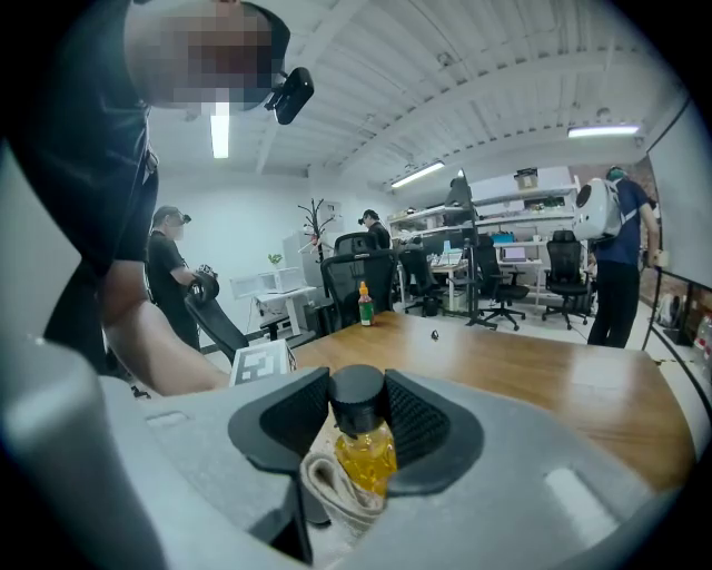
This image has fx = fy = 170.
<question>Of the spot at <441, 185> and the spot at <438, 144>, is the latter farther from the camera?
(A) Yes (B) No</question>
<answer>B</answer>
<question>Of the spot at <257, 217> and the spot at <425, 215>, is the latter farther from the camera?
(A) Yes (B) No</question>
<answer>A</answer>
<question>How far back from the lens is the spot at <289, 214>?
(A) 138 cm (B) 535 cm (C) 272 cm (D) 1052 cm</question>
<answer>C</answer>
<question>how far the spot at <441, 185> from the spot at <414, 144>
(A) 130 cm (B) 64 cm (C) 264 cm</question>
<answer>A</answer>
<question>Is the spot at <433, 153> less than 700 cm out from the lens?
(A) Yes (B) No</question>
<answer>A</answer>
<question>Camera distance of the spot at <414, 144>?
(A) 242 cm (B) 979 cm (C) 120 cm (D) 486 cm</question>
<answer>A</answer>
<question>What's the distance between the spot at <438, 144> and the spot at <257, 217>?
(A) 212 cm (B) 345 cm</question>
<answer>B</answer>
